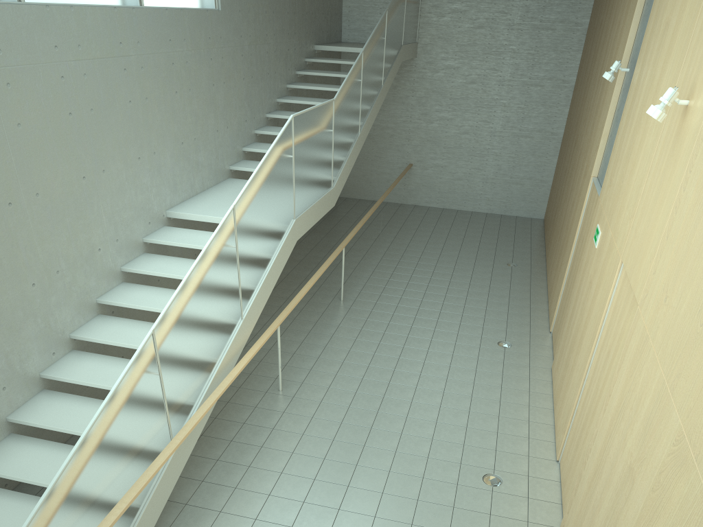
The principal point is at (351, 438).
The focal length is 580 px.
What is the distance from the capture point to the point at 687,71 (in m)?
3.68

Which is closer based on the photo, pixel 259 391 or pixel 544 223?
pixel 259 391

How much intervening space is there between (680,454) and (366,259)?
837 cm

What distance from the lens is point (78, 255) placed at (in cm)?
541

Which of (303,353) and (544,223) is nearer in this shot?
(303,353)

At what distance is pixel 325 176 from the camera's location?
7255 mm

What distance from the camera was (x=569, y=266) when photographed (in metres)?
7.58

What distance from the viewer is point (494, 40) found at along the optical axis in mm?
11213

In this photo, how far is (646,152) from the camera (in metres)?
4.38

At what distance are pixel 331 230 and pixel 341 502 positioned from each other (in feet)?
25.8

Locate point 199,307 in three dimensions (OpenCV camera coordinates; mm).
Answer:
(-1204, -1032, 4618)

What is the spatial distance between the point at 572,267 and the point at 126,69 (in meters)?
5.40

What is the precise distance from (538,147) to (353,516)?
34.2 feet

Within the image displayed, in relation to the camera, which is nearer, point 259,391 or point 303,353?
point 259,391

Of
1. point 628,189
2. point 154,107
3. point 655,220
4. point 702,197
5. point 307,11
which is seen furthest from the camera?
point 307,11

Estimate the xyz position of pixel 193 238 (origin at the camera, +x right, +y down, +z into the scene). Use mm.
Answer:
(-1740, -2196, 6415)

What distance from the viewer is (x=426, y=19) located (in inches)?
445

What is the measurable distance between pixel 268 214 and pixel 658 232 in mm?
3489

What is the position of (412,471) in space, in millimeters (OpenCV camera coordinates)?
(587, 316, 5569)

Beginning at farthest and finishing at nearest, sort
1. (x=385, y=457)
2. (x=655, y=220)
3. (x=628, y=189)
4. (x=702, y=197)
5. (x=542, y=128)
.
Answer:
(x=542, y=128) → (x=385, y=457) → (x=628, y=189) → (x=655, y=220) → (x=702, y=197)

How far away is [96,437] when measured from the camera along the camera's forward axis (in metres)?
3.60

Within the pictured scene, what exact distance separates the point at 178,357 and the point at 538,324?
5.71 m

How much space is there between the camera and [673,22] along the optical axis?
4294 millimetres
